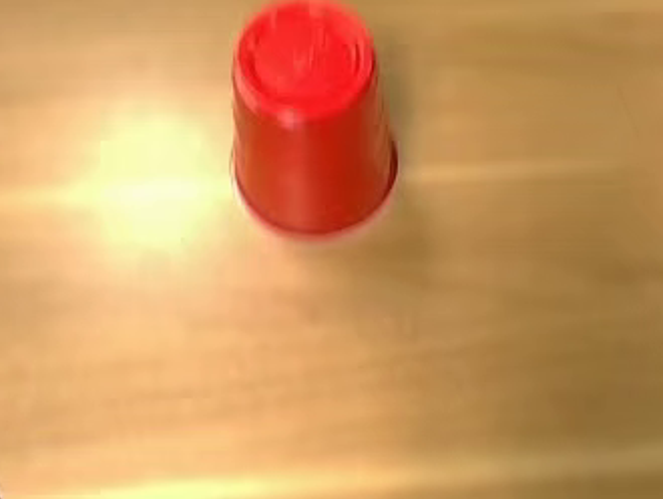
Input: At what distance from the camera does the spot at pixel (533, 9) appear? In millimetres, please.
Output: Somewhere near 483 millimetres.
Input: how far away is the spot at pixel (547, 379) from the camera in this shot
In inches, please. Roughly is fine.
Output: The depth is 16 inches.
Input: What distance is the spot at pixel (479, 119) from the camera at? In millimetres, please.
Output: Approximately 459 millimetres.
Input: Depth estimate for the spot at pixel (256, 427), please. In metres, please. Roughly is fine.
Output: I'd estimate 0.41 metres.
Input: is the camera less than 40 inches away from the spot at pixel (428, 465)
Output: yes
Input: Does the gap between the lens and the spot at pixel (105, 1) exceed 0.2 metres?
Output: yes
